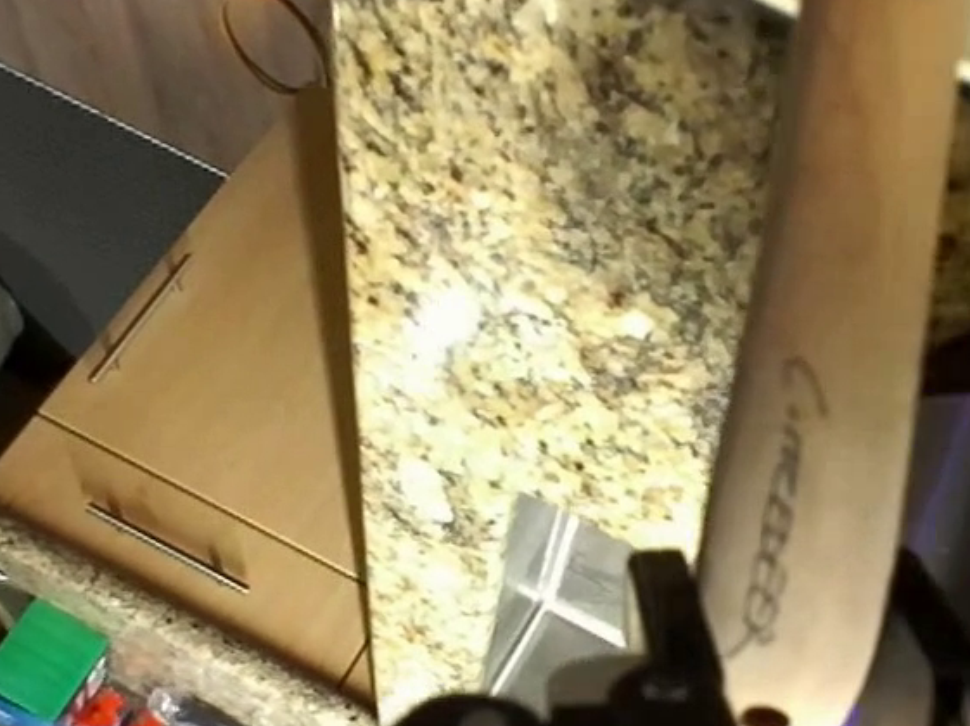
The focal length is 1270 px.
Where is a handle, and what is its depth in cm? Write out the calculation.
Location: (797, 554)
Edges: (749, 313), (923, 344)
Apparent size = sqrt((923 - 749)^2 + (344 - 313)^2) = 177 px
Physical size ≈ 2.1 cm
Depth = focal length * physical size / apparent size = 1270 * 2.1 / 177 = 15.1 cm
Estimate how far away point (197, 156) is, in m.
2.211
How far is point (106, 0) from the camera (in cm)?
196.3
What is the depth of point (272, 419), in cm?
148.1
